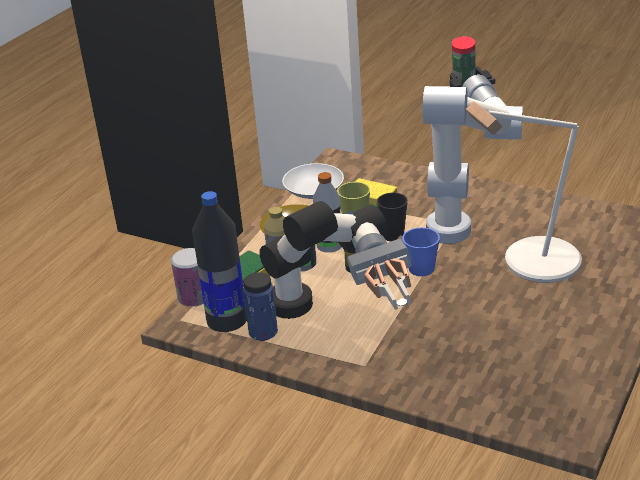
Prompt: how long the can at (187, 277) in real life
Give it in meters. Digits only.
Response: 0.12

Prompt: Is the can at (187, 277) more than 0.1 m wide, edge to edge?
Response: No.

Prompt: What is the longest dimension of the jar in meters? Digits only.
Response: 0.15

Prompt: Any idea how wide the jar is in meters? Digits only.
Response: 0.06

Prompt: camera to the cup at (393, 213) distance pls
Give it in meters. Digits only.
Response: 2.46

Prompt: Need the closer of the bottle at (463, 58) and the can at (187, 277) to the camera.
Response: can

